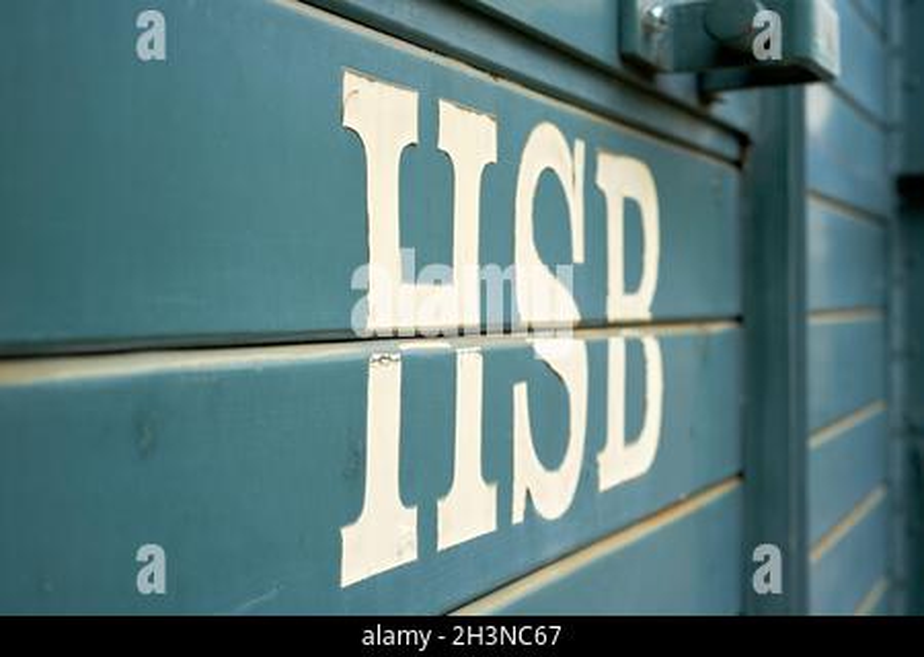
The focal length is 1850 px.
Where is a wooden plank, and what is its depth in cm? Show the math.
Location: (777, 348)
Edges: (777, 93), (777, 614)
Size in pixels = 614 - 93 = 521 px
Actual size ~ 42.0 cm
Distance from the camera = focal length * actual size / size in pixels = 1850 * 42.0 / 521 = 149.1 cm
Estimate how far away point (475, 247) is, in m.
1.06
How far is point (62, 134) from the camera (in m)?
0.82
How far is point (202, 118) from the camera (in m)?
0.88
